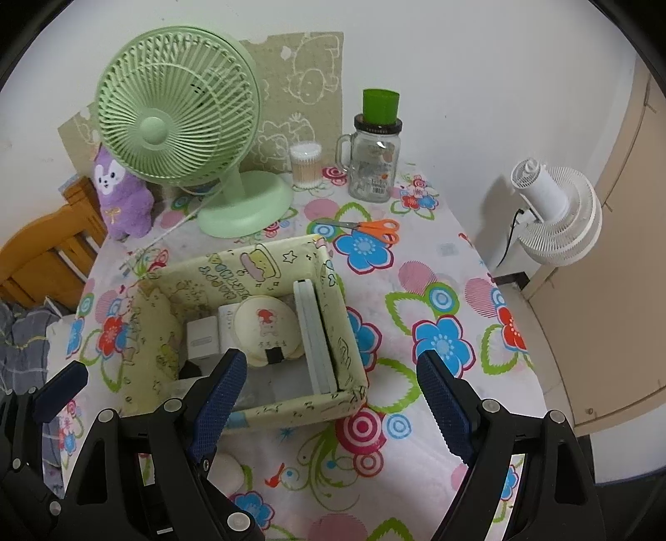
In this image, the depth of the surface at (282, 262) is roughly 25 cm.
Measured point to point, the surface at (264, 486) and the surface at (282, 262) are 23 cm apart.
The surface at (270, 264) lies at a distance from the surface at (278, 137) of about 31 cm.
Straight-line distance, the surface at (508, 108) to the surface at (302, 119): 49 cm.
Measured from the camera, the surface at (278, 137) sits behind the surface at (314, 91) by 6 cm.
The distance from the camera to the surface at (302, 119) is 40 cm.
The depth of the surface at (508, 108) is 39 cm.
